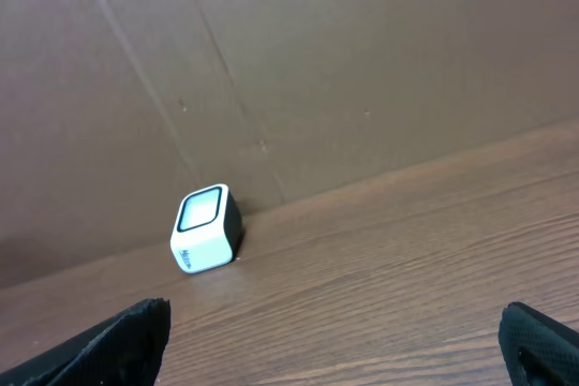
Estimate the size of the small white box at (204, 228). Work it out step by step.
True size: about 11.2 cm
Edge pixels: (170, 240), (240, 217)
Apparent size = sqrt((240 - 170)^2 + (240 - 217)^2) = 74 px
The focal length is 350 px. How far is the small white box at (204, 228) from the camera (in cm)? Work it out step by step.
Distance from the camera = focal length * true size / apparent size = 350 * 11.2 / 74 = 53.0 cm
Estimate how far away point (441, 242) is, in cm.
40.3
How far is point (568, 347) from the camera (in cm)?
6.8
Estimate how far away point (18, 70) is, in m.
0.571
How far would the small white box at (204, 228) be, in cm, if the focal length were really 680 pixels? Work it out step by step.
Distance from the camera = focal length * true size / apparent size = 680 * 11.2 / 74 = 102.9 cm
